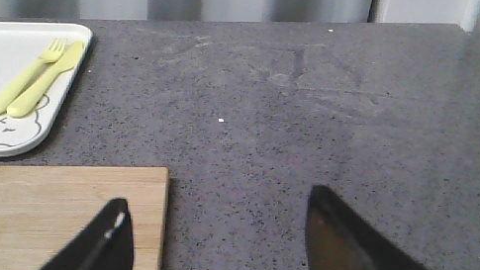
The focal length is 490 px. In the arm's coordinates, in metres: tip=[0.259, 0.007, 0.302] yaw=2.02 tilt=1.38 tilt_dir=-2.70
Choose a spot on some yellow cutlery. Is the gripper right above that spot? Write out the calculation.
Yellow cutlery: at (29, 99)
Where the gripper would land: below the picture
Gap right in the picture ≈ -0.194 m
Gap up in the picture ≈ 0.339 m
Picture right, in the arm's axes = (cos(yaw), sin(yaw)) = (cos(2.02), sin(2.02)) = (-0.434, 0.901)
Picture up, in the arm's axes = (-sin(yaw), cos(yaw)) = (-0.901, -0.434)
Move = gap right × picture right + gap up × picture up = -0.194 × (-0.434, 0.901) + 0.339 × (-0.901, -0.434) = (-0.221, -0.322) m
Target = tip + move = (0.259, 0.007) + (-0.221, -0.322) = (0.038, -0.315) m
Distance to move = √((-0.221)² + (-0.322)²) = 0.391 m
Lined up (within 0.02 m)? 0.391 ≥ 0.02, so no
